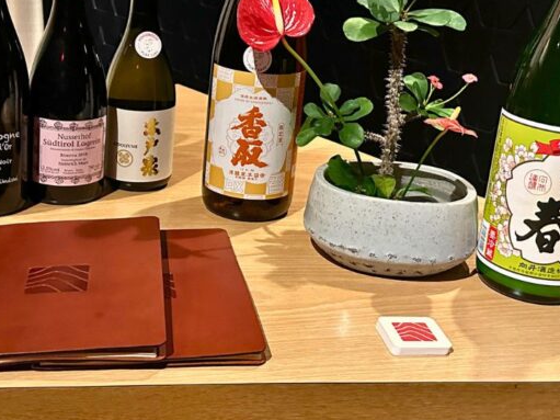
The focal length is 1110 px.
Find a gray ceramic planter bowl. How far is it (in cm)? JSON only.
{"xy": [395, 225], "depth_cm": 104.1}
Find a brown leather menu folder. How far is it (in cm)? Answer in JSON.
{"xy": [54, 298], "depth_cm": 96.2}
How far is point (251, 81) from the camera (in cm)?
111.0
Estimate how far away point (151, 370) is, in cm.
90.6
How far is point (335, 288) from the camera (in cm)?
106.2
